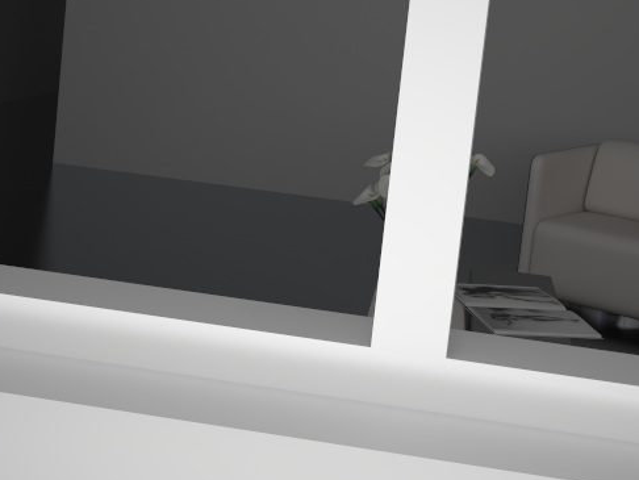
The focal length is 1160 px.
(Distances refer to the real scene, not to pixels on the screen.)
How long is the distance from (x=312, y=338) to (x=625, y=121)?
5765 mm

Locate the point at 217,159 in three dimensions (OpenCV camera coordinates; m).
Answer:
(-0.62, -0.49, 7.11)

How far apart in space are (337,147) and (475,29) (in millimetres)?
5831

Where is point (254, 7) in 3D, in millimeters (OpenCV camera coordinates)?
(-394, -1399, 6883)

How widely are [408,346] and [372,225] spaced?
518 centimetres

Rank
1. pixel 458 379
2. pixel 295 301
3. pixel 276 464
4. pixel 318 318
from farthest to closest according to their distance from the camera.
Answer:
pixel 295 301, pixel 276 464, pixel 318 318, pixel 458 379

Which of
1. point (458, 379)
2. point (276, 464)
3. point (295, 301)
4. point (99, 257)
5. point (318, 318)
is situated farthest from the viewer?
point (99, 257)

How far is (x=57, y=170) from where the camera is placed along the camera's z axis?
705 cm

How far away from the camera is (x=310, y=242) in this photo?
19.2 ft

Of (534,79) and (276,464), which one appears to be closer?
(276,464)

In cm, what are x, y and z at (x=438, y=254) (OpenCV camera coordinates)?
(12, 1, 121)

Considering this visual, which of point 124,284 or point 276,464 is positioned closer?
point 124,284

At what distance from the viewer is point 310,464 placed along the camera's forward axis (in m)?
1.62

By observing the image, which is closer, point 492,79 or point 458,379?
point 458,379

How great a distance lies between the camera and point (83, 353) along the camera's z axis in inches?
51.1

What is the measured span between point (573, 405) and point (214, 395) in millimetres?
373

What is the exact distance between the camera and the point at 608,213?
17.7 feet

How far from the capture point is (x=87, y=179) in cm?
686

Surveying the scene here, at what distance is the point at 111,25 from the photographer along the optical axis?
7047mm

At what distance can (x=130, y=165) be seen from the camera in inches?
284

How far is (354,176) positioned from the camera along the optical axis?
700cm

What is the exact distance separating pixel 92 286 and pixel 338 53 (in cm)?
563

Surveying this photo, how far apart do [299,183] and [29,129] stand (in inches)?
98.3
